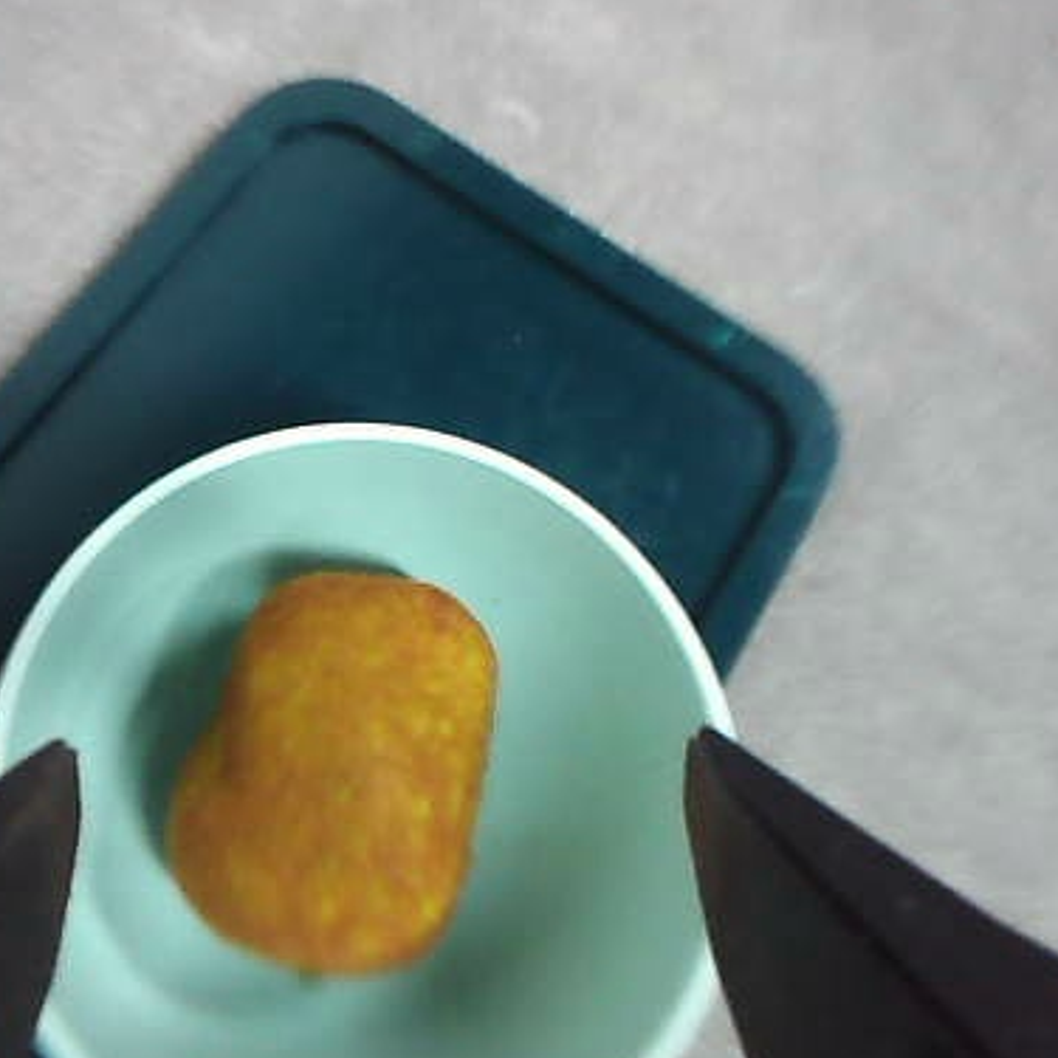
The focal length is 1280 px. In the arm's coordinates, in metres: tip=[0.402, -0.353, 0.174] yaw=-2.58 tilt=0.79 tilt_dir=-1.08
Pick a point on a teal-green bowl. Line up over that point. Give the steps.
Teal-green bowl: at (607, 720)
Spot straight below the gripper: (355, 884)
Error right in the image ≈ 0.047 m
Error up in the image ≈ 0.030 m
Image right, in the arm's axes = (cos(yaw), sin(yaw)) = (cos(-2.58), sin(-2.58)) = (-0.846, -0.533)
Image up, in the arm's axes = (-sin(yaw), cos(yaw)) = (0.533, -0.846)
Move = error right * image right + error up * image up = 0.047 * (-0.846, -0.533) + 0.030 * (0.533, -0.846) = (-0.024, -0.050) m
Target = tip + move = (0.402, -0.353) + (-0.024, -0.050) = (0.378, -0.403) m
Distance to move = sqrt((-0.024)^2 + (-0.050)^2) = 0.055 m
Already lined up (within 0.02 m)? 0.055 >= 0.02, so no
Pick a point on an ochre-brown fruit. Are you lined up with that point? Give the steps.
Ochre-brown fruit: at (334, 768)
Spot straight below the gripper: (355, 884)
Error right in the image ≈ -0.003 m
Error up in the image ≈ 0.017 m
Image right, in the arm's axes = (cos(yaw), sin(yaw)) = (cos(-2.58), sin(-2.58)) = (-0.846, -0.533)
Image up, in the arm's axes = (-sin(yaw), cos(yaw)) = (0.533, -0.846)
Move = error right * image right + error up * image up = -0.003 * (-0.846, -0.533) + 0.017 * (0.533, -0.846) = (0.012, -0.013) m
Target = tip + move = (0.402, -0.353) + (0.012, -0.013) = (0.414, -0.366) m
Distance to move = sqrt(0.012^2 + (-0.013)^2) = 0.018 m
Lined up (within 0.02 m)? 0.018 < 0.02, so yes
